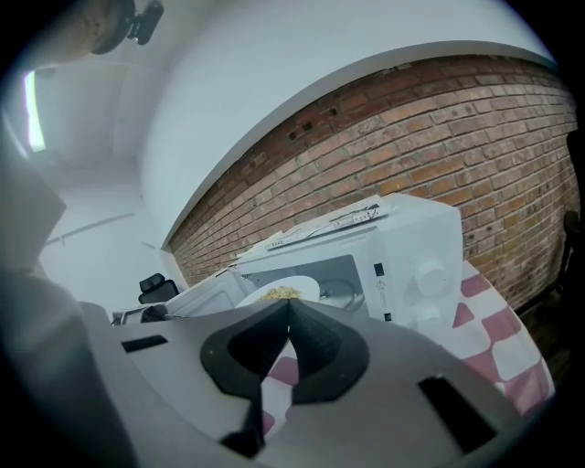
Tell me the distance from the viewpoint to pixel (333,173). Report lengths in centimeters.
49.8 cm
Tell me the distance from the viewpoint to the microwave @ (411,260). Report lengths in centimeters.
12.7 cm
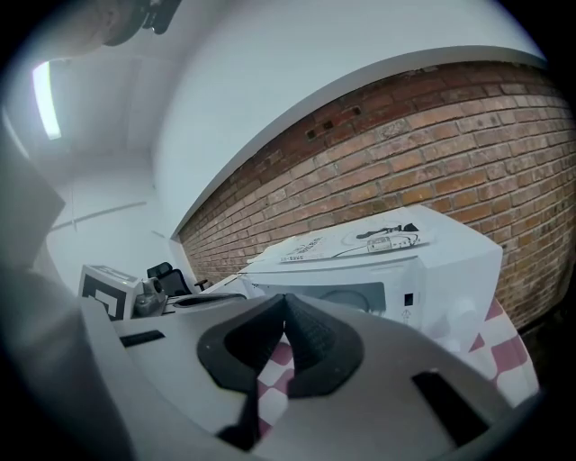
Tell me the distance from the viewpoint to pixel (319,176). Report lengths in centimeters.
51.3 cm
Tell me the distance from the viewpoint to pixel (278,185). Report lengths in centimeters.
62.4 cm
